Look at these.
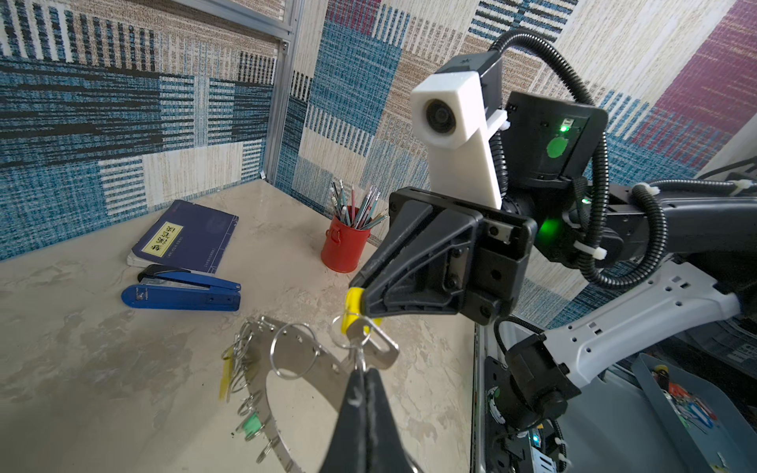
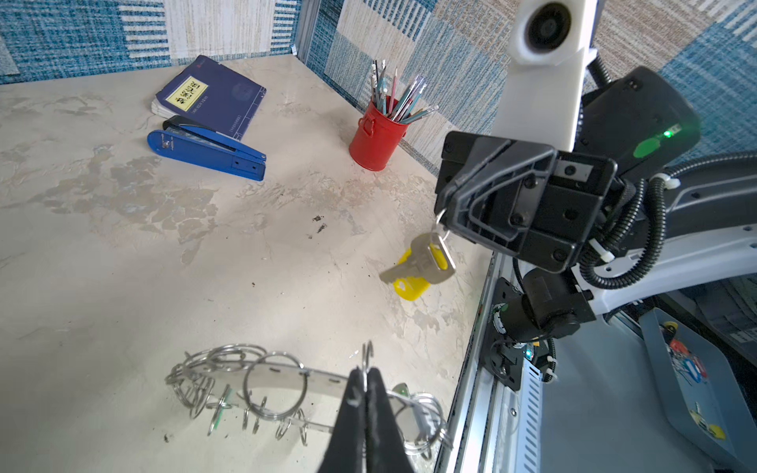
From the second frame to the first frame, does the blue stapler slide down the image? yes
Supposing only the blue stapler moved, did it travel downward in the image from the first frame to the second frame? no
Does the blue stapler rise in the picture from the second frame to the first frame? no
